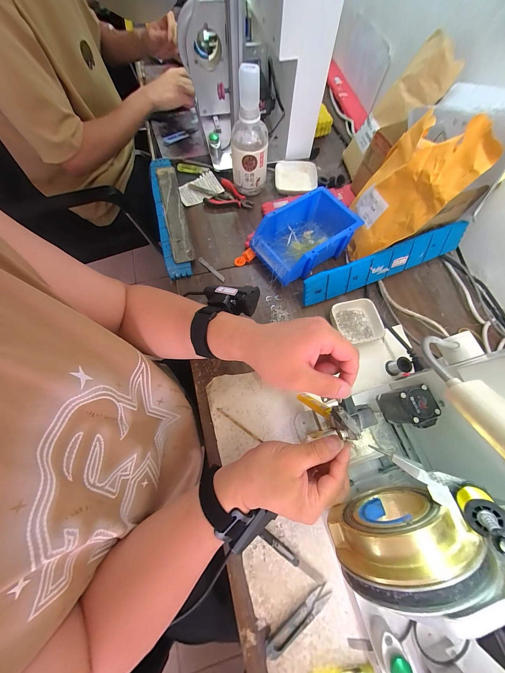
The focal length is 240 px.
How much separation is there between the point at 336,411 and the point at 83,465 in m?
0.280

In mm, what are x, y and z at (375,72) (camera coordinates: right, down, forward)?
(346, -745, 663)

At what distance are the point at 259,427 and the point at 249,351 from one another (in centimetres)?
18.2

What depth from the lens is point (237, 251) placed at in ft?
1.704

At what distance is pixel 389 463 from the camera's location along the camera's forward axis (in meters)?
0.349

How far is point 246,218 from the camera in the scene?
1.838 feet

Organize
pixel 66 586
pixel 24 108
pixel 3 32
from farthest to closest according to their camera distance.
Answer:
pixel 24 108 → pixel 3 32 → pixel 66 586

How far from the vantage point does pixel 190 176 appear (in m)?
0.607

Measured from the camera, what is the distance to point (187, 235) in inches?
20.27

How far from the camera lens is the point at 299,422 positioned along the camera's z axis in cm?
37.7

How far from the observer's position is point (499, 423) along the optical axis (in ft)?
0.437

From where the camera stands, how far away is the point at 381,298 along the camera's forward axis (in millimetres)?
477

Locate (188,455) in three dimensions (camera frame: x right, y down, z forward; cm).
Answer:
(-11.0, 20.4, 40.2)

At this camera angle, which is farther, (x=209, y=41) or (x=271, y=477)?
(x=209, y=41)

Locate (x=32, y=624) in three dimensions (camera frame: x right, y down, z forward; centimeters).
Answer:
(-17.3, 22.7, 18.5)

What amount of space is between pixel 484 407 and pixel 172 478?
0.399 metres

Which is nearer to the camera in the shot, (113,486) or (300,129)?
(113,486)

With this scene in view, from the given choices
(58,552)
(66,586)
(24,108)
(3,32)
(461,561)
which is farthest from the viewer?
(24,108)

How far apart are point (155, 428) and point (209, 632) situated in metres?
0.361

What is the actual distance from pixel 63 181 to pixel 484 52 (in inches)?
37.78

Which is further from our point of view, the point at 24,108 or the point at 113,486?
the point at 24,108

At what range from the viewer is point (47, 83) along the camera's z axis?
0.451 meters

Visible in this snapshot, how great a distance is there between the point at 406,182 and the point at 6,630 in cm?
65.2
